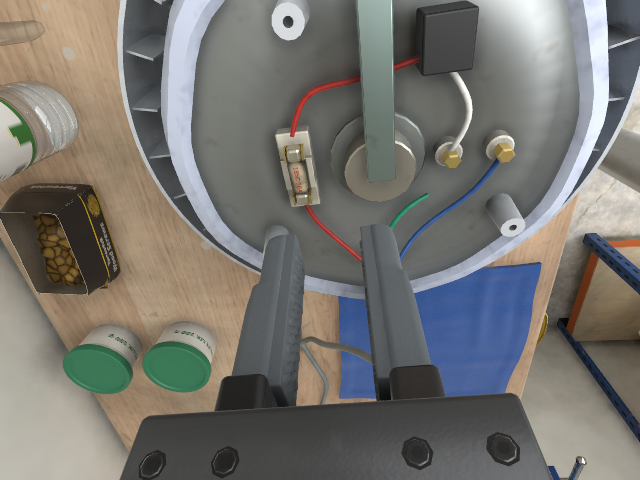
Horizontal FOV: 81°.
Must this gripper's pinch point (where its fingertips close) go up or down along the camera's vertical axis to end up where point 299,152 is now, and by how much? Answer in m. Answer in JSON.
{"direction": "up", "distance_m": 0.044}

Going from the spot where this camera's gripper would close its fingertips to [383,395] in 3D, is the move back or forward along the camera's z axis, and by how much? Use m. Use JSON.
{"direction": "back", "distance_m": 0.044}

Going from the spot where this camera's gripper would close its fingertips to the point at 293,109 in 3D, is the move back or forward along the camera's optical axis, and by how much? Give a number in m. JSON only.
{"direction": "forward", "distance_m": 0.047}

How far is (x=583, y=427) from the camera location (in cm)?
121.0

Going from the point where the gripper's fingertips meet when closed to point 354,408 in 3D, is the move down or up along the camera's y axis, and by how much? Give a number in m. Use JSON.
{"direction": "down", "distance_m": 0.027}

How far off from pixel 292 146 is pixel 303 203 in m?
0.03

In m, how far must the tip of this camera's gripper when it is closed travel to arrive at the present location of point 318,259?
0.11

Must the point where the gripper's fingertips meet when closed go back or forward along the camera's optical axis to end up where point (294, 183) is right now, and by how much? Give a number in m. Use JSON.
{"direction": "forward", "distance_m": 0.055}

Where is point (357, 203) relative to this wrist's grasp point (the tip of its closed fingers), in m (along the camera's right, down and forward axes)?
(0.017, -0.023, 0.080)

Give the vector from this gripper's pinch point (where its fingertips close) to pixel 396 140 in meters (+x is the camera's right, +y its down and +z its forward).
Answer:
(0.030, -0.047, 0.038)

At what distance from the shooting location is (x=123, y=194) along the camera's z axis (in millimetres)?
386

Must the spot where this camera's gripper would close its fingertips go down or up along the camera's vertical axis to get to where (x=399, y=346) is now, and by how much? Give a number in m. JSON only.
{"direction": "down", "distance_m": 0.021}

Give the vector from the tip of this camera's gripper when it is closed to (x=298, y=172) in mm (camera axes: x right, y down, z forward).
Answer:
(-14, -35, 50)

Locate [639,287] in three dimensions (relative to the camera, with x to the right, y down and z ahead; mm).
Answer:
(956, 142, 1121)

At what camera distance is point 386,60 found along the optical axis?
0.14 metres

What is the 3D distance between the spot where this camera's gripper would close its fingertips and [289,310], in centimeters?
3.5

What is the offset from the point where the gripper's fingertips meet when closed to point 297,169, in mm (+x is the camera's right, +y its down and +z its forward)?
(-15, -37, 49)

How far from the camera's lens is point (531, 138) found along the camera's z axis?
0.18 m
